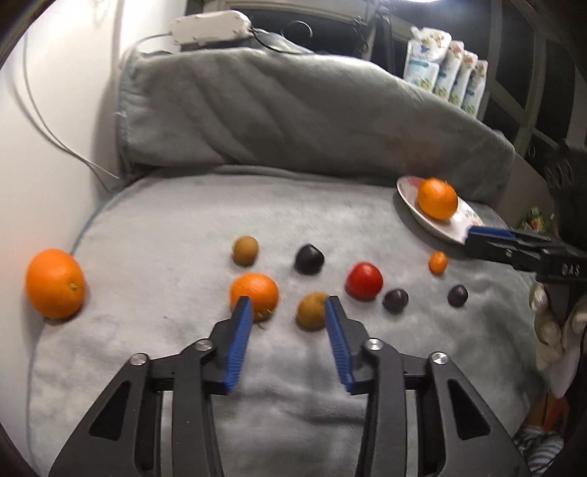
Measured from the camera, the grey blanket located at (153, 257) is 19.3 cm away.
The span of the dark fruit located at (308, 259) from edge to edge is 2.6 cm.
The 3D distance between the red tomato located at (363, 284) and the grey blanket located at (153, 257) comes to 19.7 cm.
